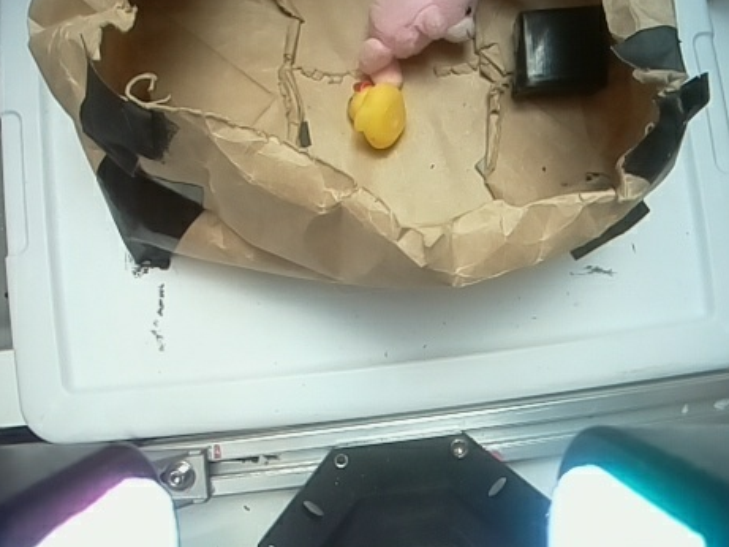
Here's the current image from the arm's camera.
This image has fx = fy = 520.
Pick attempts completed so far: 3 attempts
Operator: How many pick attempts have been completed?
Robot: 3 attempts
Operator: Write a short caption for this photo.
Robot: Small toys in a divided brown paper container
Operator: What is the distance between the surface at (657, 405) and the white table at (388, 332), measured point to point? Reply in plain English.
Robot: approx 15.2 cm
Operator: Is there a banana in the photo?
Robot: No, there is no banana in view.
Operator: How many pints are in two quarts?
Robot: Four pints
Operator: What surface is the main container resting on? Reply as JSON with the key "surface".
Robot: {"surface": "white plastic lid or tray"}
